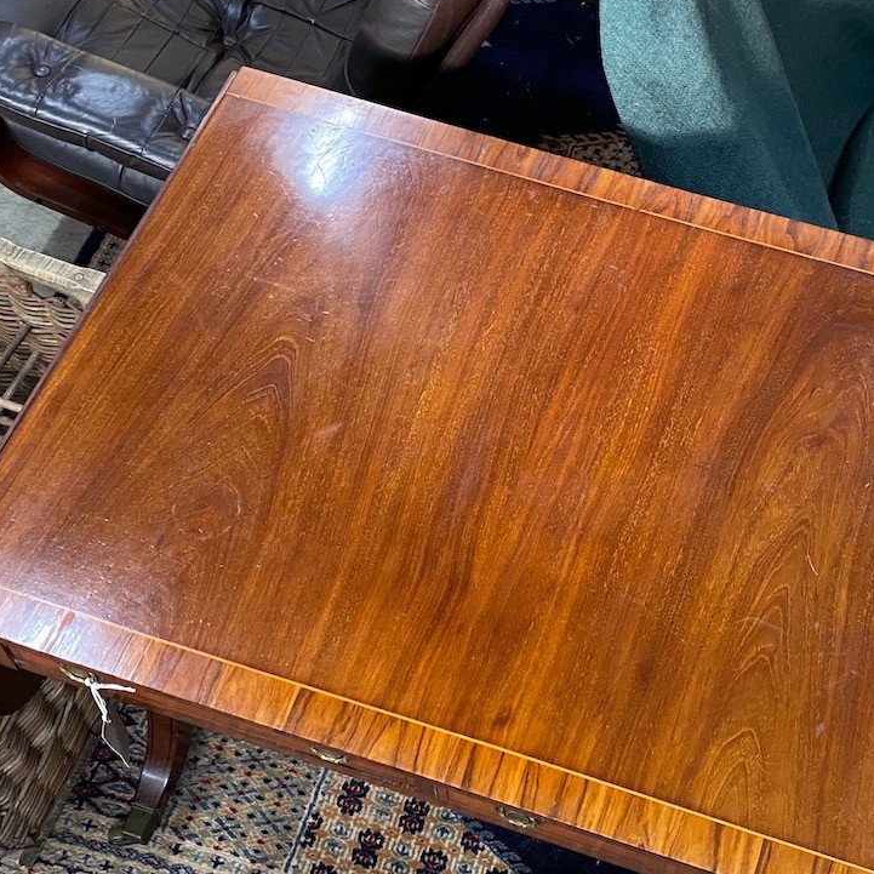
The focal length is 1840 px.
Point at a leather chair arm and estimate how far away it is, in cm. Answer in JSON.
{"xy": [79, 97], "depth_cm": 192.4}
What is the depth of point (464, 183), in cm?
174.0
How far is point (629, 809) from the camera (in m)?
1.491
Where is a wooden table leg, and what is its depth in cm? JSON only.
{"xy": [155, 780], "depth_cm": 205.2}
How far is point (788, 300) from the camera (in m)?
1.692
